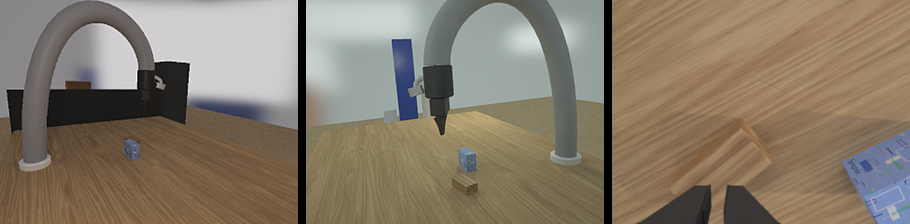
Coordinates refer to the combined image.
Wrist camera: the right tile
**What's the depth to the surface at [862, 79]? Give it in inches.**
10.1 in

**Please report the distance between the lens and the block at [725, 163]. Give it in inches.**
9.5 in

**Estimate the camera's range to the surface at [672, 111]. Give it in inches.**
10.2 in

